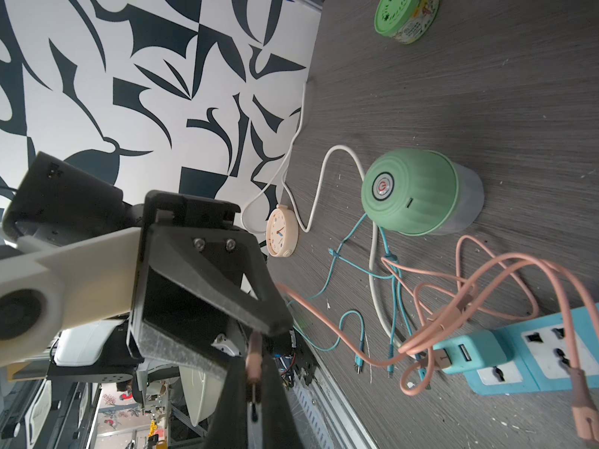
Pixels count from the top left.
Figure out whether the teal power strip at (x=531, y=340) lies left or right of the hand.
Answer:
Right.
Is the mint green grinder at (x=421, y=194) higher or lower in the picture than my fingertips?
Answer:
Higher.
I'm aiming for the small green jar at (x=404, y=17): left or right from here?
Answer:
Right.
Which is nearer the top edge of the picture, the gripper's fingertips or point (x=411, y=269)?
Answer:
Point (x=411, y=269).
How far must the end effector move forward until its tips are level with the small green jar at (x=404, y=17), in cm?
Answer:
Approx. 35.9 centimeters.
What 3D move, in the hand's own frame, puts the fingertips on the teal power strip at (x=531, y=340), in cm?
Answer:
Right: 22.3 centimeters, down: 8.8 centimeters and forward: 8.9 centimeters.
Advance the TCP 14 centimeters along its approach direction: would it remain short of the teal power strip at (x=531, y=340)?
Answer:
No.
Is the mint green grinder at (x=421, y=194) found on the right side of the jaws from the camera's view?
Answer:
Yes.
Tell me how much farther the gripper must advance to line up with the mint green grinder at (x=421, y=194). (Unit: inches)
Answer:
Approx. 6.5 inches.
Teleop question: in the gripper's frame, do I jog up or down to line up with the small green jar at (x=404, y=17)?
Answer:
Up.
